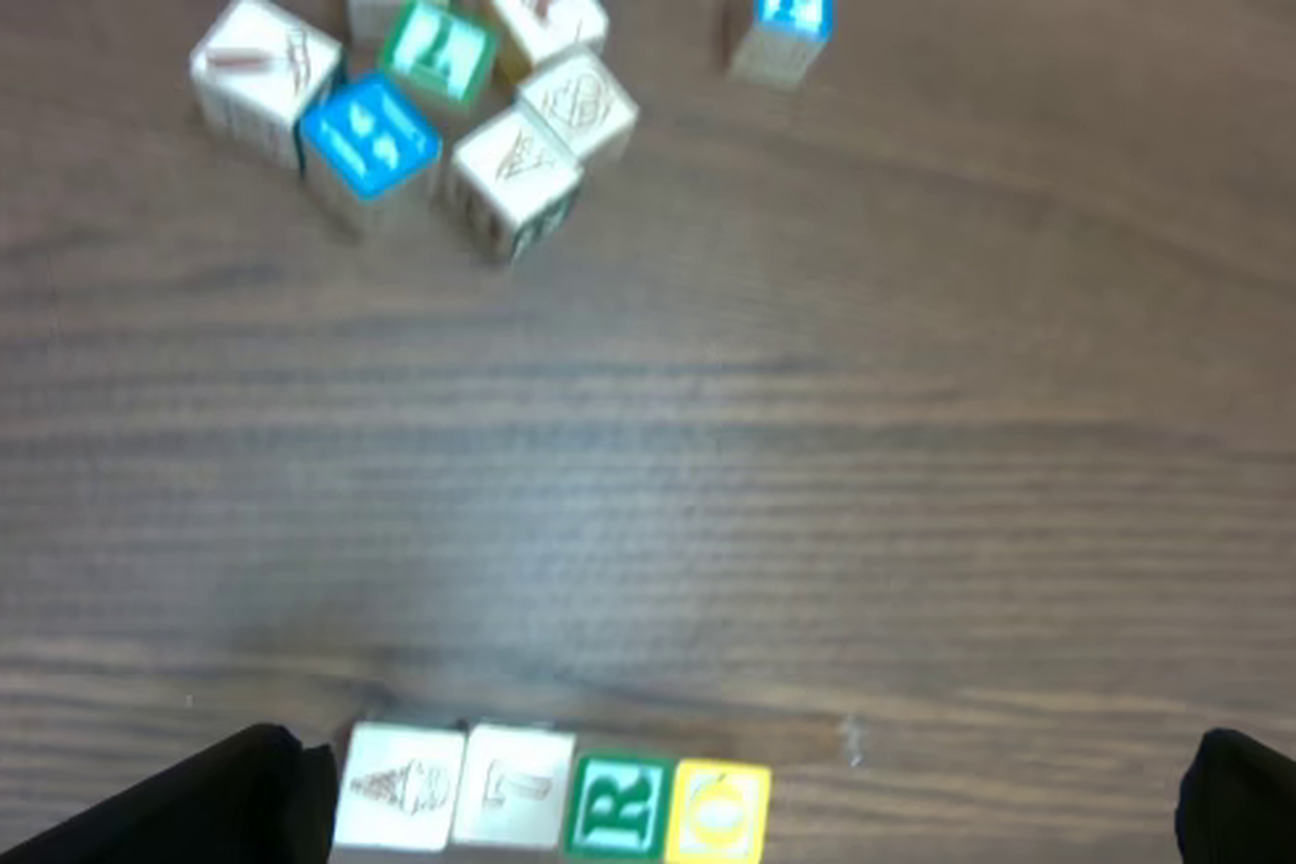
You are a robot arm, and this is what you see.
Prompt: Suppose the picture is rotated 270 degrees counterclockwise. Is the small cube at (x=262, y=64) then in the bottom or top half?
a: top b: bottom
Response: a

Prompt: With x increasing to the right across the image, is the x-coordinate of the small cube at (x=262, y=64) greater than that of the green-faced cube at (x=620, y=794)?
a: yes b: no
Response: b

